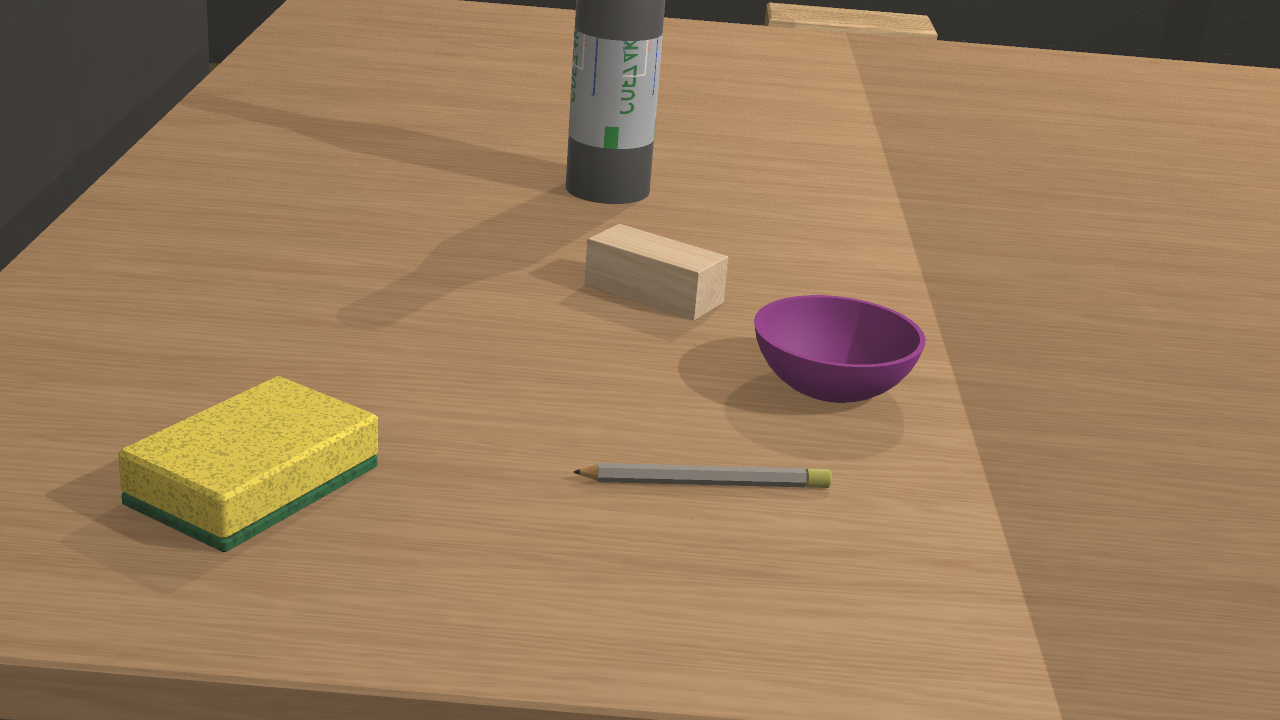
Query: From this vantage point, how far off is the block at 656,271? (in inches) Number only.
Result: 37.4
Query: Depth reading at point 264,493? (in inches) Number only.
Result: 27.5
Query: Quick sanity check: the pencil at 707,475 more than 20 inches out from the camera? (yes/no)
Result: Yes.
